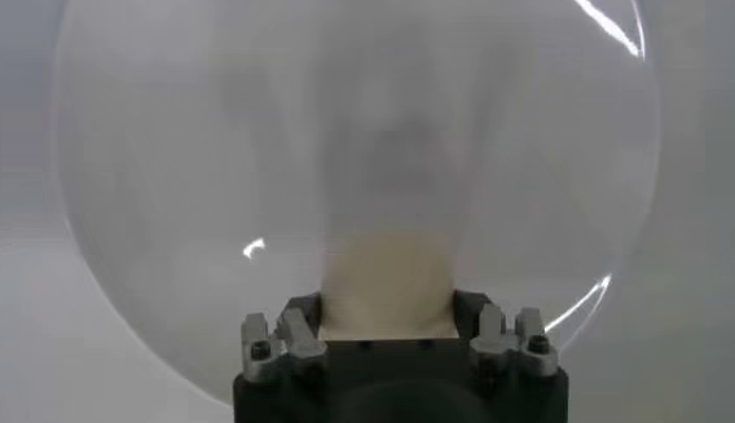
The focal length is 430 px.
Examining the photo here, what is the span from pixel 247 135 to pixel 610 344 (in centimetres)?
26.6

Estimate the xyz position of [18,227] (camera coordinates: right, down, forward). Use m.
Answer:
(-0.188, 0.008, 0.232)

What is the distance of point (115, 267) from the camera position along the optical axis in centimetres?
23.2

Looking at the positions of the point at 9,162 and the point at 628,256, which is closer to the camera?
the point at 9,162

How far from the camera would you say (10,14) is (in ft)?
0.724

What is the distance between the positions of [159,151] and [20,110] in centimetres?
7.6

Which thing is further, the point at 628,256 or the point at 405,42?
the point at 628,256

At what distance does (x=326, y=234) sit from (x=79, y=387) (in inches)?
6.48

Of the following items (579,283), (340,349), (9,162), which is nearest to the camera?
(340,349)

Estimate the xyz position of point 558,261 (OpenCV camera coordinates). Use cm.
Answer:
(12.0, 3.2, 26.5)

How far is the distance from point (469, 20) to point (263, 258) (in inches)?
7.06

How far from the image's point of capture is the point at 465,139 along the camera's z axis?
0.250 meters

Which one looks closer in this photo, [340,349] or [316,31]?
[340,349]

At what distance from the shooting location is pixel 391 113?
244 millimetres

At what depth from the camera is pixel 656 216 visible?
0.894 feet

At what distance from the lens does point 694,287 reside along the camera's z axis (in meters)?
0.281

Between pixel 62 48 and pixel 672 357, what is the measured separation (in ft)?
1.330

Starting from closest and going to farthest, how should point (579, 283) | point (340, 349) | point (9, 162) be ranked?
point (340, 349), point (9, 162), point (579, 283)

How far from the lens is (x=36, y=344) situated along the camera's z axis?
0.784 feet

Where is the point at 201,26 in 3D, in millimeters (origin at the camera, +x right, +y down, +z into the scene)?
(-87, -97, 224)

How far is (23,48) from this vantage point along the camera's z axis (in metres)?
0.223

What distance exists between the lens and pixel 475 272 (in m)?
0.260

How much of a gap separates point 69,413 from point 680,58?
0.424 metres
